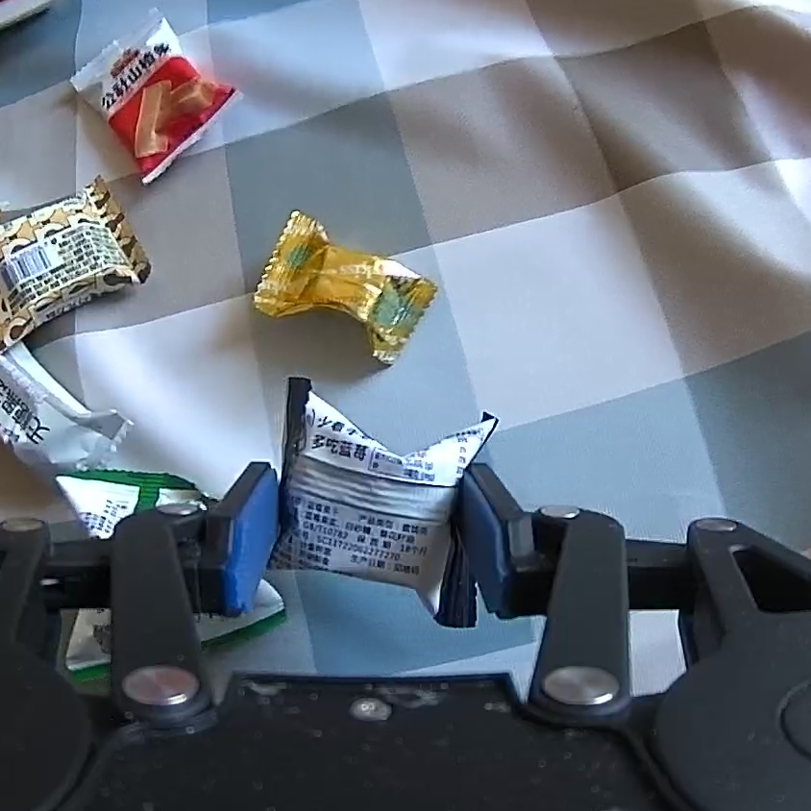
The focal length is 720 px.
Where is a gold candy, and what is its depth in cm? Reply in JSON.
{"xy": [308, 270], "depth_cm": 22.6}
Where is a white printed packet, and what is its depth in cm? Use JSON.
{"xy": [42, 422], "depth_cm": 20.9}
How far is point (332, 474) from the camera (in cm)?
14.0
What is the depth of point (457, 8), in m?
0.268
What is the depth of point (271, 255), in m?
0.243
